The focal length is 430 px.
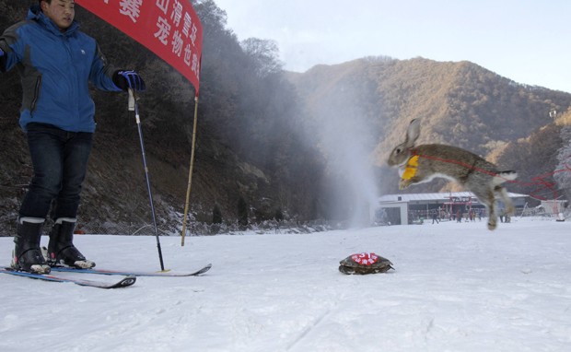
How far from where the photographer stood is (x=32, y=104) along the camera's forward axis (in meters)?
3.64

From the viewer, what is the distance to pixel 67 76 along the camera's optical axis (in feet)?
12.7

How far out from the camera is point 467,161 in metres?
2.83

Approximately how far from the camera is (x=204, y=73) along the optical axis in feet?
90.9

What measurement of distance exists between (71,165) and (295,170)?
33906 mm

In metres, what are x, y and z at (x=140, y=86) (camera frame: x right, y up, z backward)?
(-1.46, 0.90, -4.33)

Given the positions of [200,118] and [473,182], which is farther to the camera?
[200,118]

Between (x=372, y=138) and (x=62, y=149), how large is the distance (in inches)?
112

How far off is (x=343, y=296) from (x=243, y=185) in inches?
1036

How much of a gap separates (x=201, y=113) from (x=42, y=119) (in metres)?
24.5

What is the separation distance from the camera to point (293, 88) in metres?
43.5

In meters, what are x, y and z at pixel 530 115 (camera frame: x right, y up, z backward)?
(2.23, 0.55, -3.93)

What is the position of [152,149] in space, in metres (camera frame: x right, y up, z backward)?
(-7.10, 1.40, -23.02)

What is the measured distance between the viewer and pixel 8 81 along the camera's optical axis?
16750mm

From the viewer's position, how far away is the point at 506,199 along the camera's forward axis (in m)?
2.74

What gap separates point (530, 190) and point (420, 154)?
1.67m

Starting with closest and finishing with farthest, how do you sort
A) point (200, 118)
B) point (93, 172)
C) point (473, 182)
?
point (473, 182) → point (93, 172) → point (200, 118)

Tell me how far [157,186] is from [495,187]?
1991cm

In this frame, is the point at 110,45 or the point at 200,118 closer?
the point at 110,45

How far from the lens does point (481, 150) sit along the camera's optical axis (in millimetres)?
3451

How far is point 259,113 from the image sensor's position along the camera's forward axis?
35.5 meters

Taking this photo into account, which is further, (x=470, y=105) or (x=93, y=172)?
(x=93, y=172)

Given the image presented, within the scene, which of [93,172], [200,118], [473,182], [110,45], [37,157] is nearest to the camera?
[473,182]
